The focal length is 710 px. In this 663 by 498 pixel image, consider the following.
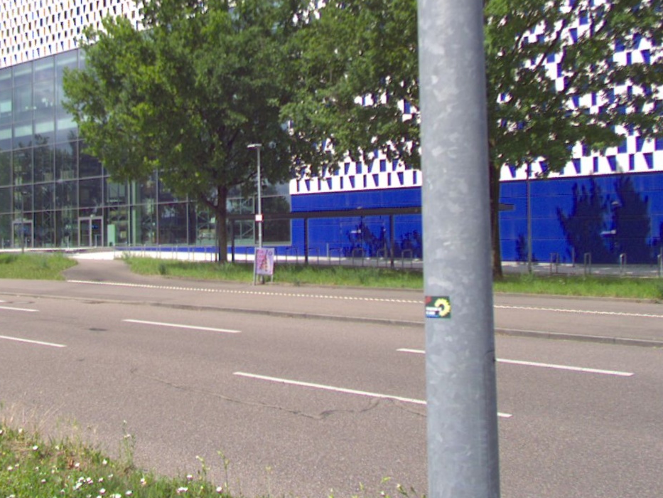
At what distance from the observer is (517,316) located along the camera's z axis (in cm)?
1589

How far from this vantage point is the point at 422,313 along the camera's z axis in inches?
636

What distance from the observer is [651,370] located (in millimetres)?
9750

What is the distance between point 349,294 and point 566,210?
62.5 ft

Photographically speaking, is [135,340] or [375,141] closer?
[135,340]

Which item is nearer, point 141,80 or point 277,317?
point 277,317

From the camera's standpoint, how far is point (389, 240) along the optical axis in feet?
134

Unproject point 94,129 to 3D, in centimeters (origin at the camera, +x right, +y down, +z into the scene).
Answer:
(-996, -494, 2872)

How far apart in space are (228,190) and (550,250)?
16396 millimetres

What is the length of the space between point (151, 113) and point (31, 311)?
11.0m

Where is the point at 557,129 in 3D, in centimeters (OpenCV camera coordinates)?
(661, -351, 2308)

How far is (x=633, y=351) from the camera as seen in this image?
1214cm

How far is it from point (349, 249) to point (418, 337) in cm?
2890

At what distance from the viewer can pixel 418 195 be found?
3998cm

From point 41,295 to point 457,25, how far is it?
2173 centimetres

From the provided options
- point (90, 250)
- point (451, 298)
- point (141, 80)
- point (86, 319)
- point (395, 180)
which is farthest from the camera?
point (90, 250)

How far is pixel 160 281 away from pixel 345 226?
17072 mm

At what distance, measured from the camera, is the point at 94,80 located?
28.6m

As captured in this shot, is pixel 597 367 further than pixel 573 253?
No

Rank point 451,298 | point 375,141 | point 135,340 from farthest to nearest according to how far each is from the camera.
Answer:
point 375,141, point 451,298, point 135,340

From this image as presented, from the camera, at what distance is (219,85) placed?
25.7m

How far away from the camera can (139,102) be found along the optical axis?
26041mm

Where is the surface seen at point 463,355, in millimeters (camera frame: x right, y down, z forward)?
(1790, 1449, 10633)
